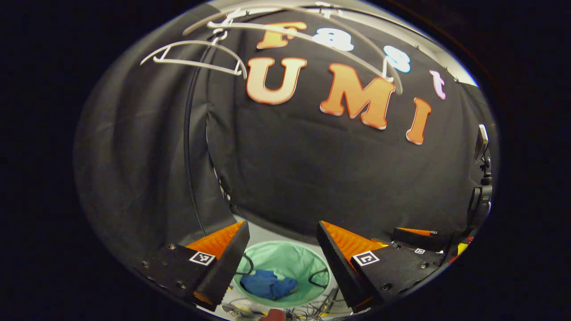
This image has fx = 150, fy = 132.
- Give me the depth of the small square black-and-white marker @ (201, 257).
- 6 centimetres
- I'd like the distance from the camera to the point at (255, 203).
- 85 centimetres
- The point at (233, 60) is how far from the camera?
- 59 centimetres
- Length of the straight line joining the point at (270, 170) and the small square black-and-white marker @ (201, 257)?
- 69 centimetres
